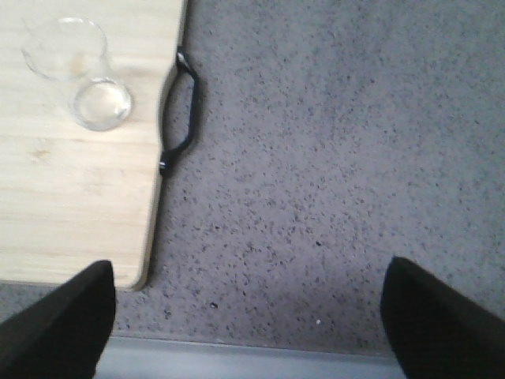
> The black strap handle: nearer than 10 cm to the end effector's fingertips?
no
